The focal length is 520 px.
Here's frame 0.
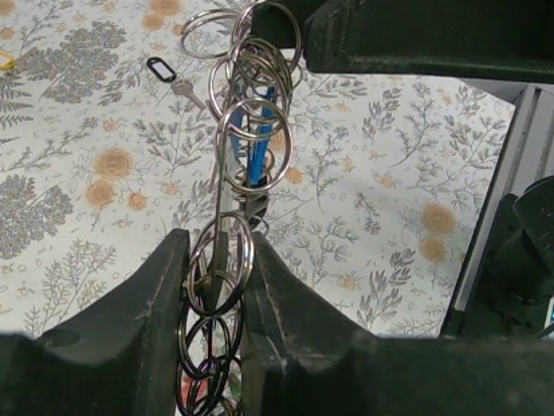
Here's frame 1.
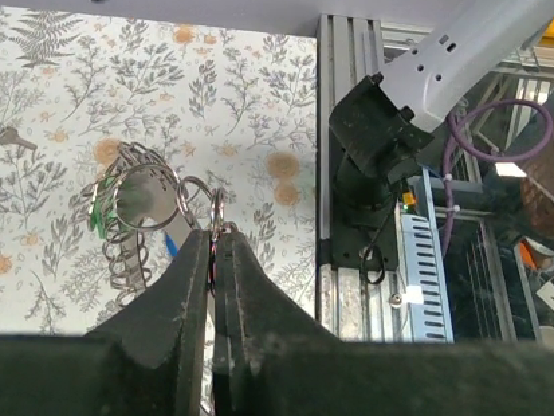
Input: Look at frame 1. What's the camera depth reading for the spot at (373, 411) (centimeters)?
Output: Close to 3.2 centimetres.
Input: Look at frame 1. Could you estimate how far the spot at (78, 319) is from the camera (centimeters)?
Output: Looks like 48.7 centimetres.
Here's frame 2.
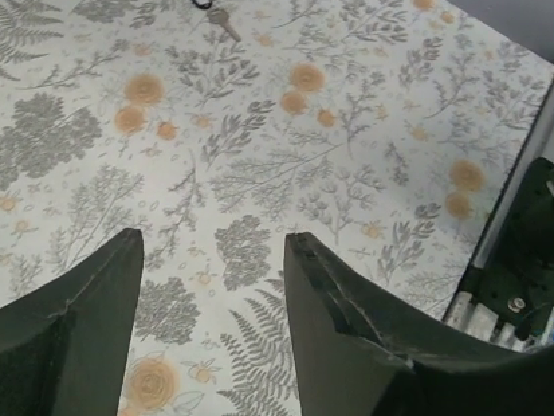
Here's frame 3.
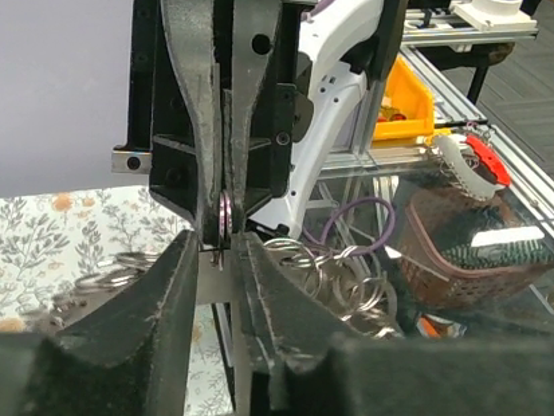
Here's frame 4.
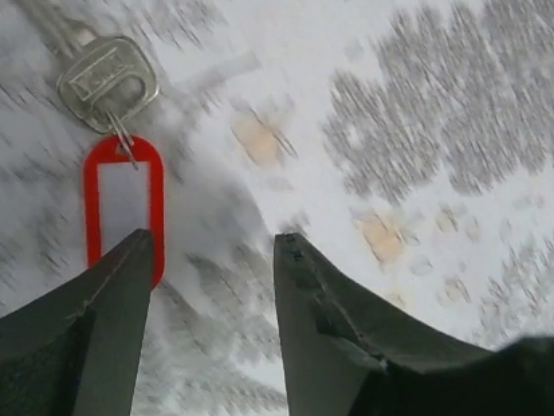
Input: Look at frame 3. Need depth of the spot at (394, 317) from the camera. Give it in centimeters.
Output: The spot at (394, 317) sits about 66.5 centimetres away.
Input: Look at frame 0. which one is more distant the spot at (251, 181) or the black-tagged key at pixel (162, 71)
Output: The black-tagged key at pixel (162, 71), it's more distant.
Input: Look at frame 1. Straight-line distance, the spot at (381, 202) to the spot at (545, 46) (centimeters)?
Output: Around 43.3 centimetres, point to point.
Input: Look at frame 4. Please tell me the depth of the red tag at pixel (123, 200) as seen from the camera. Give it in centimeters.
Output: The camera is 14.4 centimetres from the red tag at pixel (123, 200).
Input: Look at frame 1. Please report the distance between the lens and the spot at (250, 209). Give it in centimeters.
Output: Around 58.0 centimetres.
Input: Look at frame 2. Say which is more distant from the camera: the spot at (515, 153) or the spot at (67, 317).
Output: The spot at (515, 153), I'd say.
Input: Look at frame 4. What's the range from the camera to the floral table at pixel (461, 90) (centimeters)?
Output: Looks like 18.2 centimetres.
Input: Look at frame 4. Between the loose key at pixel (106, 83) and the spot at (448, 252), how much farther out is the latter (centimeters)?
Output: I'd say 6.5 centimetres.
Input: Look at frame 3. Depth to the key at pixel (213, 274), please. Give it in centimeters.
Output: Close to 15.2 centimetres.
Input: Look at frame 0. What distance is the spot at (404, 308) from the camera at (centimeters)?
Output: 52.4 centimetres from the camera.
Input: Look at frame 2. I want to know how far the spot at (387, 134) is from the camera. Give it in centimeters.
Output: It's about 58.1 centimetres away.
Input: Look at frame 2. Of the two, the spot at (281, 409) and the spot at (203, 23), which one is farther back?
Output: Looks like the spot at (203, 23).
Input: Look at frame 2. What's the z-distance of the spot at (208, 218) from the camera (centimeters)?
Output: 48.8 centimetres or so.
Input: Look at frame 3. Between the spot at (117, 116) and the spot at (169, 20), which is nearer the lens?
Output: The spot at (169, 20) is nearer the lens.
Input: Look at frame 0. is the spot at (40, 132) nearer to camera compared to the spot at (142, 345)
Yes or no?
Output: no
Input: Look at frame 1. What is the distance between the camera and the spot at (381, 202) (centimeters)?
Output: I'd say 57.6 centimetres.
